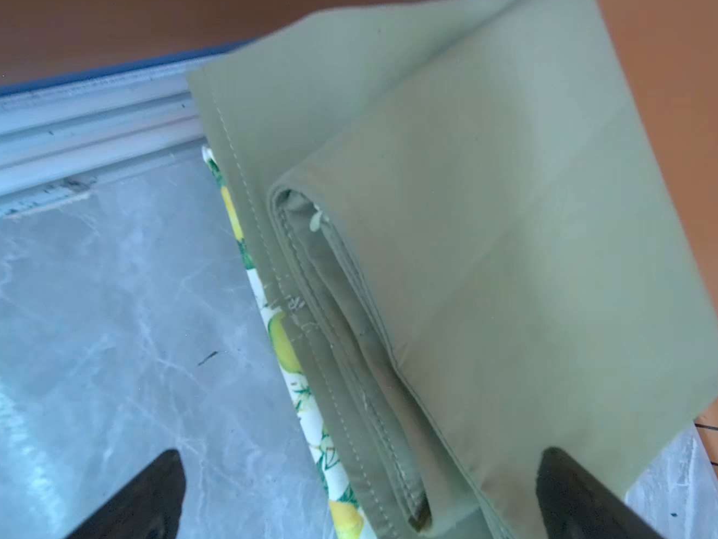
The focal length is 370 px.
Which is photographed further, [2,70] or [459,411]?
[2,70]

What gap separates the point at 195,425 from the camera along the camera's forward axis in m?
0.153

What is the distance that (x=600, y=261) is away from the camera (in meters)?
0.156

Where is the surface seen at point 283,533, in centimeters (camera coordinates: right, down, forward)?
(-3.2, 10.6, 16.0)

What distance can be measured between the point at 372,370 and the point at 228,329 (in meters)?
0.070

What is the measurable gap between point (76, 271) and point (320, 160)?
4.26 inches

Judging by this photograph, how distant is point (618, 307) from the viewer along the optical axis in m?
0.159

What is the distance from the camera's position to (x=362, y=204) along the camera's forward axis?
11.2cm

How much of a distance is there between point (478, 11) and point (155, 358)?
0.630ft

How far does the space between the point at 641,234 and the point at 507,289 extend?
83mm

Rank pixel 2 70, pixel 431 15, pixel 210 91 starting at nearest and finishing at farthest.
pixel 210 91 < pixel 431 15 < pixel 2 70

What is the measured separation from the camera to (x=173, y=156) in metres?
0.166

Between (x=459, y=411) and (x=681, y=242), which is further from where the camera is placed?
(x=681, y=242)

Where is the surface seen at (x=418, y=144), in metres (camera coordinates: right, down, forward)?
(0.020, -0.041, 0.125)

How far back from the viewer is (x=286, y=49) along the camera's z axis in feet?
0.436

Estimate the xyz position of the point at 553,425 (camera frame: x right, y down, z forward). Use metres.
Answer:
(0.076, 0.056, 0.141)

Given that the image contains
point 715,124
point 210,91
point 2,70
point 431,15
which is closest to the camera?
point 210,91

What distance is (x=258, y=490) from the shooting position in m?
0.158

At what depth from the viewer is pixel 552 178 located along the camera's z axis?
5.85 inches

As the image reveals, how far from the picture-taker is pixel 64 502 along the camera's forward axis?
134 mm

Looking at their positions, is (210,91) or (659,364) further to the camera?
(659,364)

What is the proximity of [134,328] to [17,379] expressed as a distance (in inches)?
1.50

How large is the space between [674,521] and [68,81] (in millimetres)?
464
